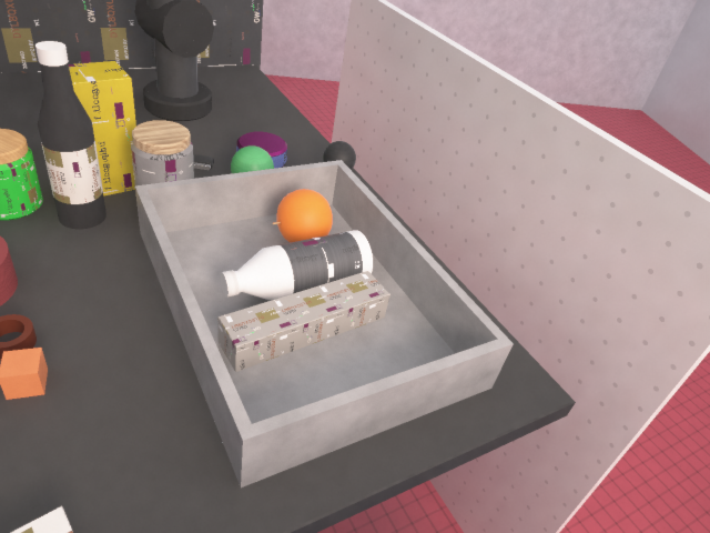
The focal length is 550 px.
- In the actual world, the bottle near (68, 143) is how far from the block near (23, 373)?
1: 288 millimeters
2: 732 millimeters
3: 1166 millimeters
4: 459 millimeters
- 1: 288 millimeters
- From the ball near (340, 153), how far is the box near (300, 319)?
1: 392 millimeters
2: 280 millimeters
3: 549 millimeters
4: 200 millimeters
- 1: 392 millimeters
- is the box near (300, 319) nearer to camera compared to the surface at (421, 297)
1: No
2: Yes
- 2: Yes
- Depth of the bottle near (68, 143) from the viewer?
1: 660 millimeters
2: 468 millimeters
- 1: 660 millimeters
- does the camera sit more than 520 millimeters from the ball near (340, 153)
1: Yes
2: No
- 1: Yes
